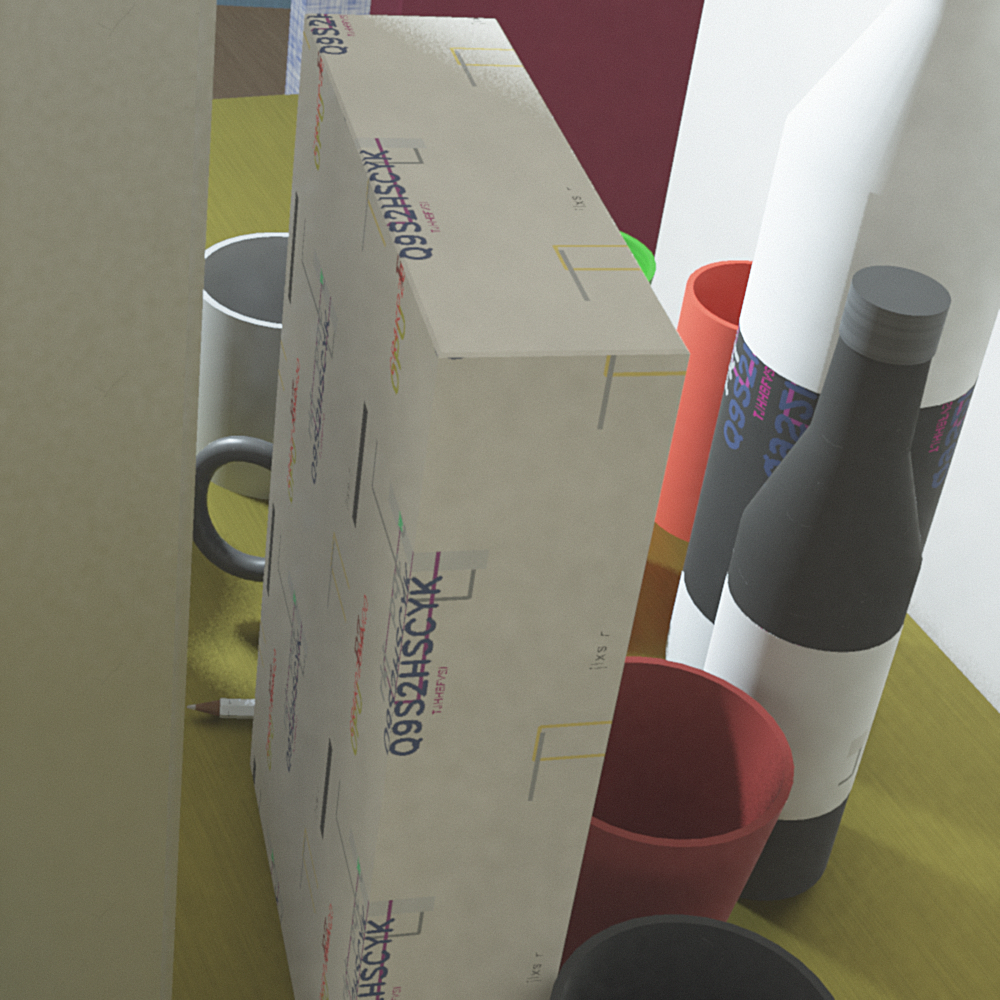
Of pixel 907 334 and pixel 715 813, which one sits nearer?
pixel 907 334

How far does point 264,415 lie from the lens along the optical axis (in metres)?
0.823

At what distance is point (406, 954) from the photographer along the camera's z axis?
0.515 meters

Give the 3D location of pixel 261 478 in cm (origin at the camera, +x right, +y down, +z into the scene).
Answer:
(-10.3, -0.9, 84.1)

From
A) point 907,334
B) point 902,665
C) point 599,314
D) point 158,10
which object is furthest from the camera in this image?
point 902,665

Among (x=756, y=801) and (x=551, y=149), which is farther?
(x=756, y=801)

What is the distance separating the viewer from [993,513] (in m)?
1.102

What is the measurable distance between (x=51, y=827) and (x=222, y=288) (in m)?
0.421

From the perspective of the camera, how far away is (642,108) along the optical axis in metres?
2.905

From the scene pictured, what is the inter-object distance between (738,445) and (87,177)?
1.231 ft

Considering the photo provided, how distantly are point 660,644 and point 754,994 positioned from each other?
251 mm

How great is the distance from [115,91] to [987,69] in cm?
35.0

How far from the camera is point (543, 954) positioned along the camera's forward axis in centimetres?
52.9

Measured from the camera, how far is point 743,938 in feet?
1.824

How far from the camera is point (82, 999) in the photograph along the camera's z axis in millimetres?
517

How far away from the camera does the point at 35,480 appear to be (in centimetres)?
41.7

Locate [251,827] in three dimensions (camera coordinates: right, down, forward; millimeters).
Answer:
(-88, 116, 687)
